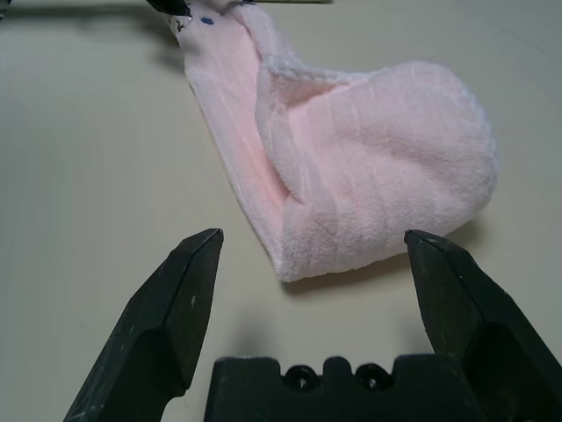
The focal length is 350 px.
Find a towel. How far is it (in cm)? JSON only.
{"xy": [342, 160], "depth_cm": 17.9}
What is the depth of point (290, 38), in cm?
36.4
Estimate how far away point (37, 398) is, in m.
0.129
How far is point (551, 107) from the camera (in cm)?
31.7
